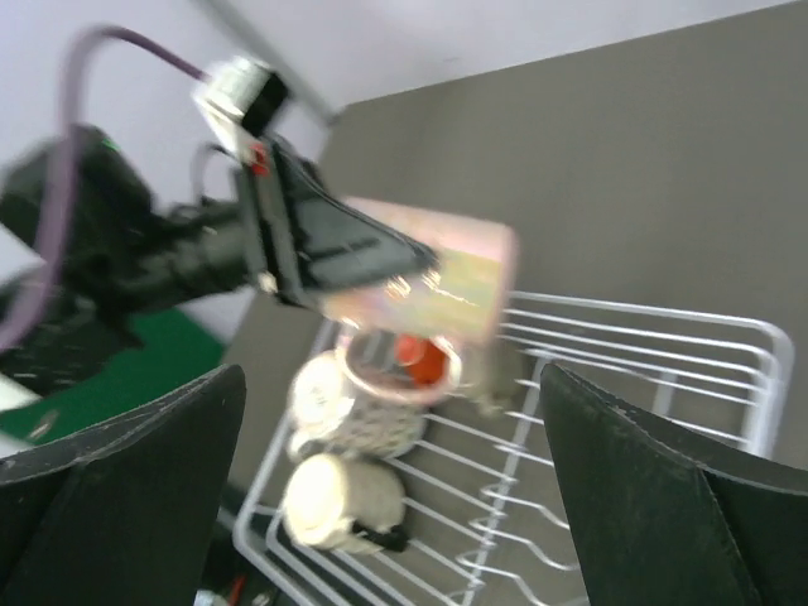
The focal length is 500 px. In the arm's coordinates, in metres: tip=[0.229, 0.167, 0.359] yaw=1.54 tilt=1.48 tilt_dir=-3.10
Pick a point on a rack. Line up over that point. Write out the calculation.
Rack: pixel (486, 523)
Spot straight below the gripper: (642, 532)
Error right in the image ≈ -0.135 m
Error up in the image ≈ 0.021 m
Image right, in the arm's axes = (cos(yaw), sin(yaw)) = (cos(1.54), sin(1.54)) = (0.031, 1.000)
Image up, in the arm's axes = (-sin(yaw), cos(yaw)) = (-1.000, 0.031)
Move = error right · image right + error up · image up = -0.135 · (0.031, 1.000) + 0.021 · (-1.000, 0.031) = (-0.025, -0.134) m
Goal = tip + move = (0.229, 0.167) + (-0.025, -0.134) = (0.204, 0.033) m
Distance to move = √((-0.025)² + (-0.134)²) = 0.136 m
Lined up before the move (within 0.02 m)? 0.136 ≥ 0.02, so no
